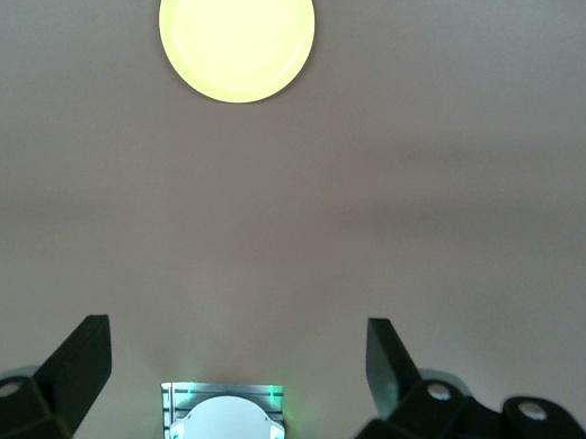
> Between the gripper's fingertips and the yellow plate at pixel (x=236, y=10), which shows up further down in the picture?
the gripper's fingertips
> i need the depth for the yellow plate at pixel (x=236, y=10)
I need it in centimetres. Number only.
53.0
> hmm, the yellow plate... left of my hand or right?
left
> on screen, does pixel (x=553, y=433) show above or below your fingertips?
below
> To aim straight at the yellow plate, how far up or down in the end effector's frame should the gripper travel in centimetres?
up by 21.1
